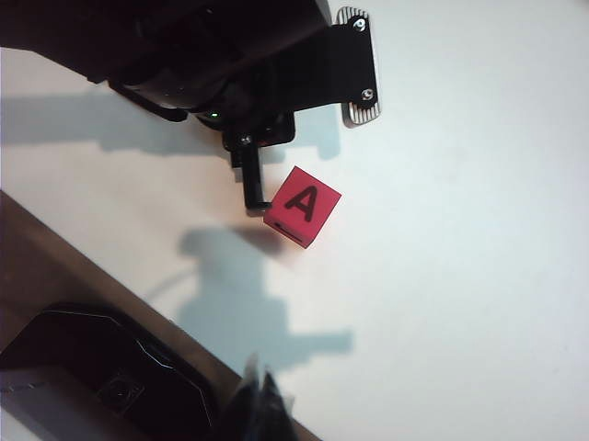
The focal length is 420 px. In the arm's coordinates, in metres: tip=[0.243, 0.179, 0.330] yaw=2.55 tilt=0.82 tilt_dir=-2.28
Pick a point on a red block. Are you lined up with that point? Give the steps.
Red block: pixel (304, 202)
Going straight down, the gripper lands at: (250, 342)
Offset right in the image ~ 0.040 m
Offset up in the image ~ 0.121 m
Image right, in the arm's axes = (cos(yaw), sin(yaw)) = (cos(2.55), sin(2.55)) = (-0.830, 0.558)
Image up, in the arm's axes = (-sin(yaw), cos(yaw)) = (-0.558, -0.830)
Move = offset right * image right + offset up * image up = 0.040 * (-0.830, 0.558) + 0.121 * (-0.558, -0.830) = (-0.101, -0.078) m
Goal = tip + move = (0.243, 0.179) + (-0.101, -0.078) = (0.142, 0.101) m
Distance to move = sqrt((-0.101)**2 + (-0.078)**2) = 0.128 m
Lined up (within 0.02 m)? 0.128 >= 0.02, so no
